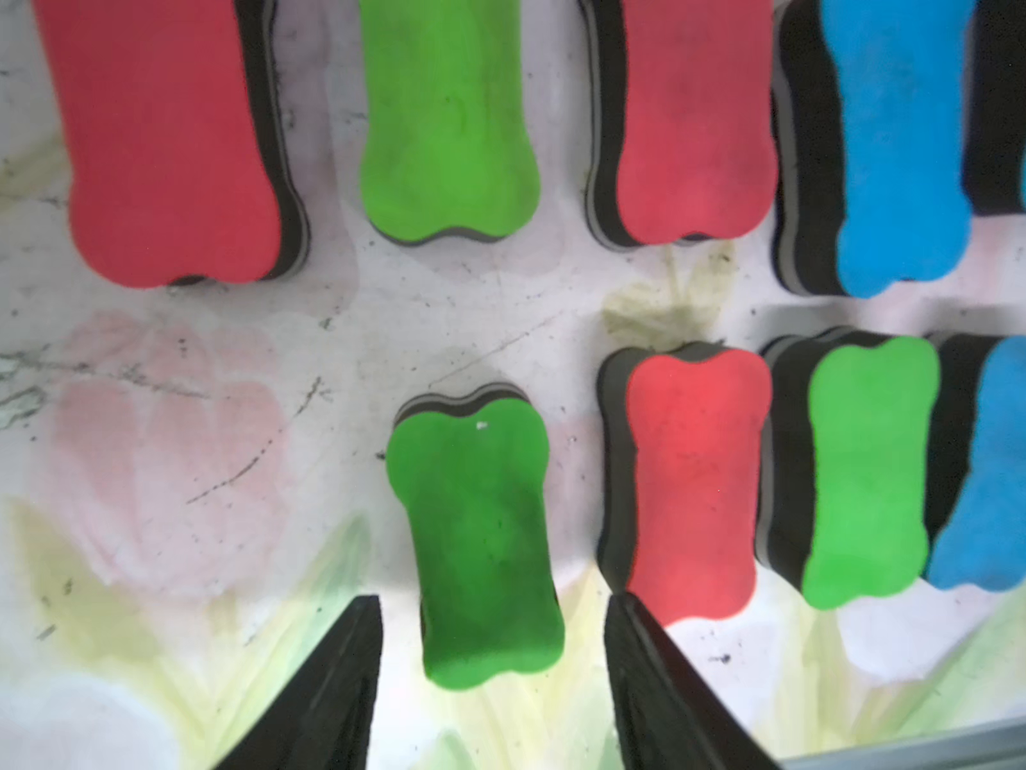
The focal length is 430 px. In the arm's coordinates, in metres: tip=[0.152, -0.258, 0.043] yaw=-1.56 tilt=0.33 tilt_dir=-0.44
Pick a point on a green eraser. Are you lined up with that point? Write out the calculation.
Green eraser: pixel (480, 533)
Spot straight below the gripper: (485, 576)
Offset right in the picture ≈ -0.002 m
Offset up in the picture ≈ 0.012 m
Picture right, in the arm's axes = (cos(yaw), sin(yaw)) = (cos(-1.56), sin(-1.56)) = (0.011, -1.000)
Picture up, in the arm's axes = (-sin(yaw), cos(yaw)) = (1.000, 0.011)
Move = offset right × picture right + offset up × picture up = -0.002 × (0.011, -1.000) + 0.012 × (1.000, 0.011) = (0.012, 0.002) m
New position = tip + move = (0.152, -0.258) + (0.012, 0.002) = (0.164, -0.256) m
Length of the move = √(0.012² + 0.002²) = 0.012 m
Lined up (within 0.02 m)? 0.012 < 0.02, so yes
